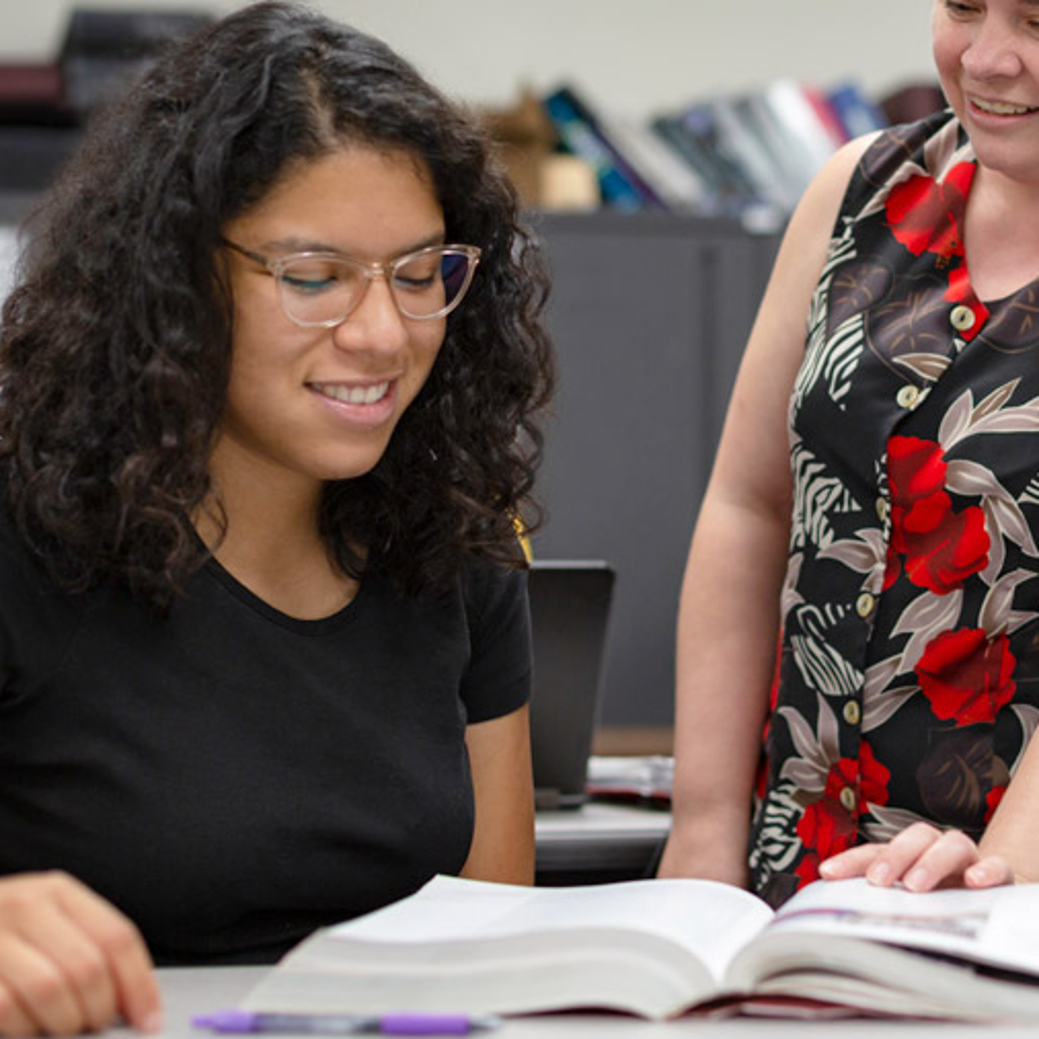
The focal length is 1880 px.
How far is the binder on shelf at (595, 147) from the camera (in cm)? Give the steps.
Edges: (549, 89), (643, 210)
Real size ≈ 29.0 cm
Apparent size = √((643 − 549)² + (210 − 89)²) = 153 px
Distance from the camera = focal length × real size / apparent size = 1880 × 29.0 / 153 = 356.3 cm
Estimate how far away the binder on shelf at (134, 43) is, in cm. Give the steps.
Edges: (76, 114), (210, 10)
Real size ≈ 29.9 cm
Apparent size = √((210 − 76)² + (114 − 10)²) = 170 px
Distance from the camera = focal length × real size / apparent size = 1880 × 29.9 / 170 = 330.7 cm
